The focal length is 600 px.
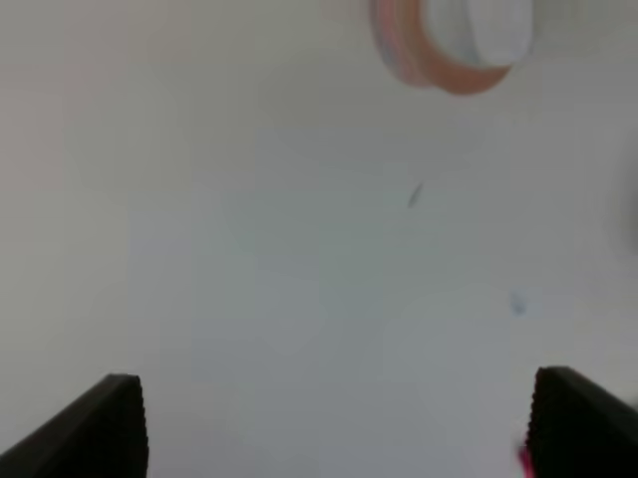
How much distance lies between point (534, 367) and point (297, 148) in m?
0.162

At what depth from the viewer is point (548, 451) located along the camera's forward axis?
0.106 m

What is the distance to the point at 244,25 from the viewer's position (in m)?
0.247

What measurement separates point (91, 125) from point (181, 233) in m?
0.059

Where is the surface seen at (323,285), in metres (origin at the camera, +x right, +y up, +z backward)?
(0.003, -0.024, -0.286)

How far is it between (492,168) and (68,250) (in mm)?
193

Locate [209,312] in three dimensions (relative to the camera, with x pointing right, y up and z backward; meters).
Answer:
(-0.051, -0.037, -0.288)

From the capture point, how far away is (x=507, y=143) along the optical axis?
0.271 meters

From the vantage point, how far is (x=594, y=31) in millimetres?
259

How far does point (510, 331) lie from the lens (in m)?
0.300

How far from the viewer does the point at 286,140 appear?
26.6cm

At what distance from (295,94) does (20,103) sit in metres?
0.114

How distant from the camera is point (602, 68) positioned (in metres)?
0.263

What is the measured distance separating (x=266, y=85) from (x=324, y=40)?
30mm

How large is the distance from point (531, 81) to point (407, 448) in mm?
190

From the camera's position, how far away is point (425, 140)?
26.6 centimetres

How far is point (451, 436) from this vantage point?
1.032 ft

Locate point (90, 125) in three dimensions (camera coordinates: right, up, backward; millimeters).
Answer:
(-96, 46, -257)
